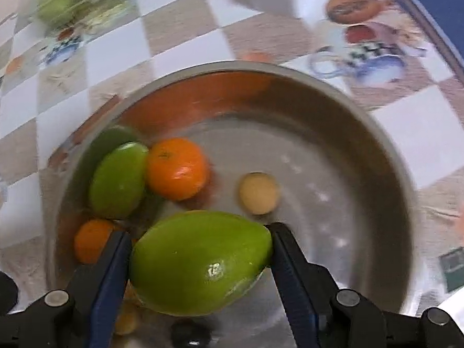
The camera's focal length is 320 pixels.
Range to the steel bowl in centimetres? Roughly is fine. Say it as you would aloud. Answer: eighteen centimetres
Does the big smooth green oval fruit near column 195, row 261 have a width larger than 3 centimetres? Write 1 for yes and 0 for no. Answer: 1
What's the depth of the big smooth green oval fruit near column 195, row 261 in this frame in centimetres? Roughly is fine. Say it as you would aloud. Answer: ten centimetres
